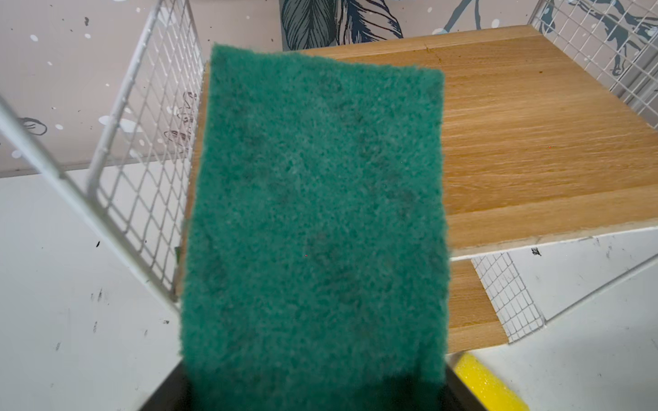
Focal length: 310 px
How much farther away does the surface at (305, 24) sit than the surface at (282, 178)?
35.6 cm
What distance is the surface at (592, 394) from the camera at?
35.7 cm
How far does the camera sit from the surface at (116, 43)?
39.4 cm
